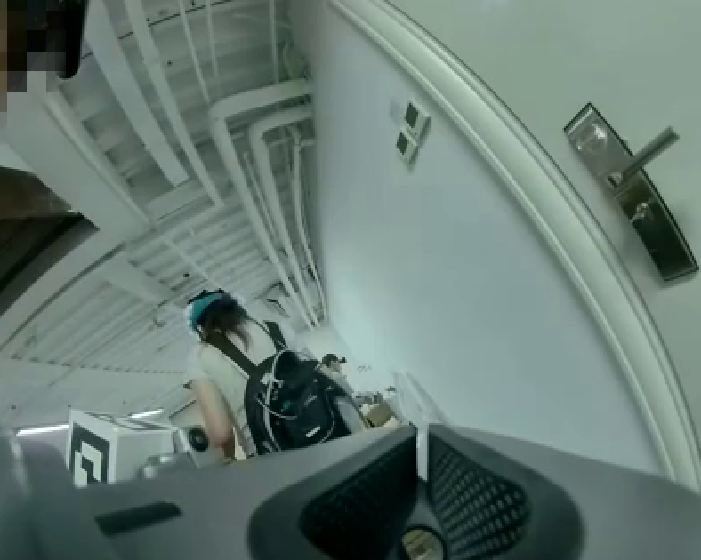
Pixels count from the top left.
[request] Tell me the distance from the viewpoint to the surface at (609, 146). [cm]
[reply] About 27.8 cm.
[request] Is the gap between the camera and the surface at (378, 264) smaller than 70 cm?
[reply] No.
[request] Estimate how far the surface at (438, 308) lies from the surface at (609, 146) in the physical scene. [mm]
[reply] About 929 mm.
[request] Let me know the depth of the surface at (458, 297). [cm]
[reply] About 94.5 cm.
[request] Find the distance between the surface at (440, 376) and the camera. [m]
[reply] About 1.578 m.
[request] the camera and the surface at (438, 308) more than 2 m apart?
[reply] No.
